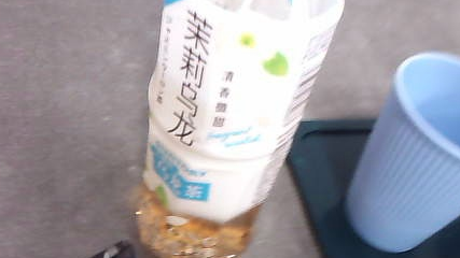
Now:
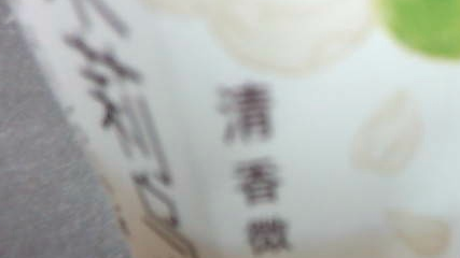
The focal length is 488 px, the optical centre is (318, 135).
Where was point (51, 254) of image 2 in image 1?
[17, 125]
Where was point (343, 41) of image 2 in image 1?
[252, 71]
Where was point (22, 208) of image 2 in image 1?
out of view
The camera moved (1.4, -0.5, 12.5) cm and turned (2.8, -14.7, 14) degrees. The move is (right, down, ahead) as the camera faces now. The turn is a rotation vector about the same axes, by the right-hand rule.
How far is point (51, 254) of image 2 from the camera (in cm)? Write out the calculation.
Match in image 1: (17, 125)
Lens distortion: small
Without the rotation = (17, 125) rotated by (-2.8, 14.7, -14) degrees = (176, 200)
Shift in x = 176 − 51 = 125 px
Pixels from centre = 176 − 318 = -142 px
Depth = (focal length × move right − pixels from centre × move ahead) / shift = (488 × 1.4 − (-142) × 12.5) / 125 = (683.2 − (-1775)) / 125 = 2458.2 / 125 = 19.7 cm
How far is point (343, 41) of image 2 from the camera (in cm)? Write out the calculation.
Match in image 1: (252, 71)
Lens distortion: small
Without the rotation = (252, 71) rotated by (-2.8, 14.7, -14) degrees = (366, 98)
Shift in y = 98 − 41 = 57 px
Pixels from centre = 98 − 135 = -37 px
Depth = (focal length × move down − pixels from centre × move ahead) / shift = (488 × (-0.5) − (-37) × 12.5) / 57 = (-244 − (-462.5)) / 57 = 218.5 / 57 = 3.8 cm
